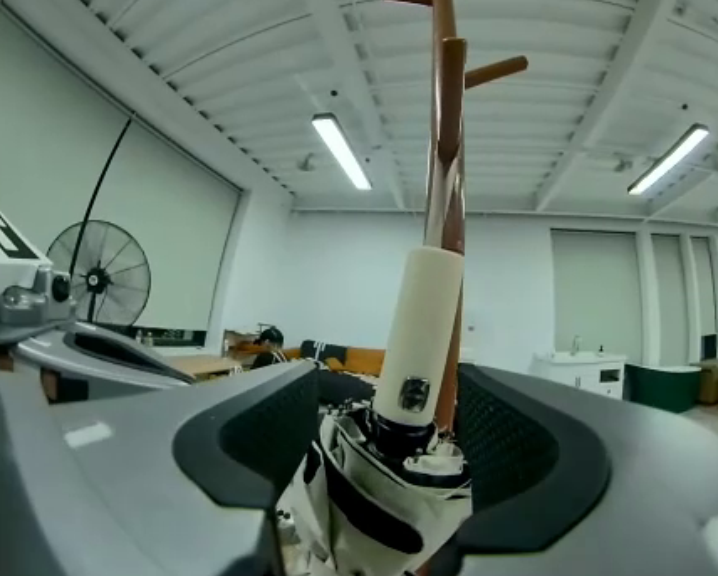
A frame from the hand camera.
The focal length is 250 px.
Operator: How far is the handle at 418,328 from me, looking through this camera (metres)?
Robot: It's about 0.12m away.
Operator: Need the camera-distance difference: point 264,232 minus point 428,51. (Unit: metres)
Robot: 2.34m farther.
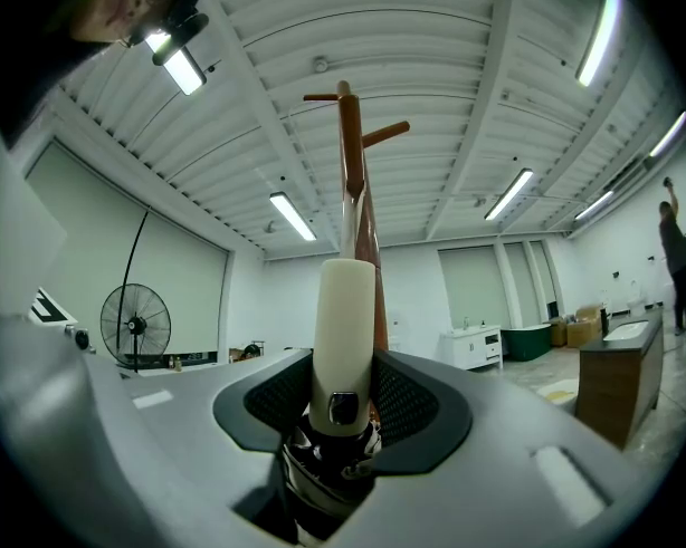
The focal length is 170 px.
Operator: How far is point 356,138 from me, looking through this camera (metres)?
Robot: It's about 0.12m away.
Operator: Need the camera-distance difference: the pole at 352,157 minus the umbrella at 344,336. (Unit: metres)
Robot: 0.05m farther.
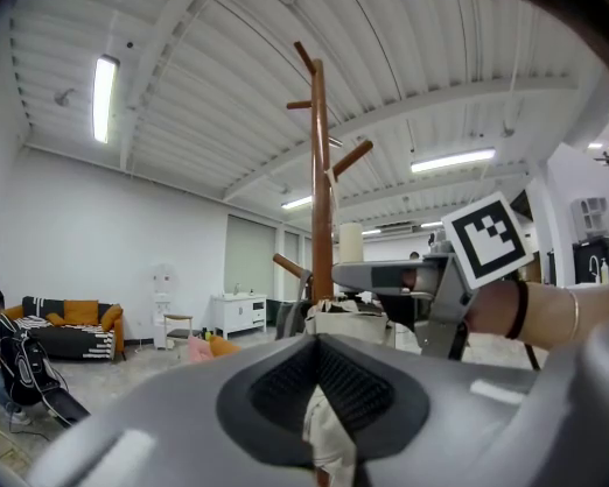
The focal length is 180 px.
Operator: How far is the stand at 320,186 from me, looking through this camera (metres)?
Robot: It's about 0.27m away.
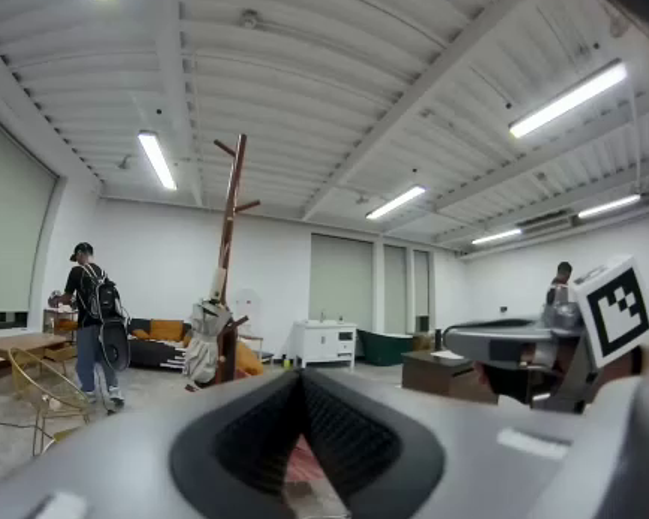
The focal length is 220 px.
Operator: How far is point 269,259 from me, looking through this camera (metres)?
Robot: It's about 3.84m away.
